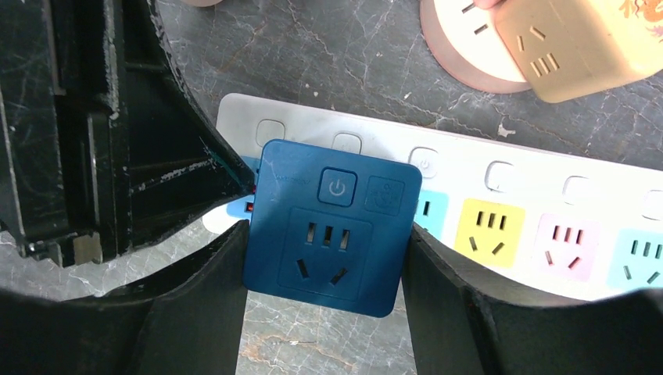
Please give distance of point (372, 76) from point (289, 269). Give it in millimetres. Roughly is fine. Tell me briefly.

Straight line: 135 mm.

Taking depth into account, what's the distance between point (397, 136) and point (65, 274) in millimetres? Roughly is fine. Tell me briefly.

About 234 mm.

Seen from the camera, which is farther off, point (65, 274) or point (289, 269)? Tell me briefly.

Point (65, 274).

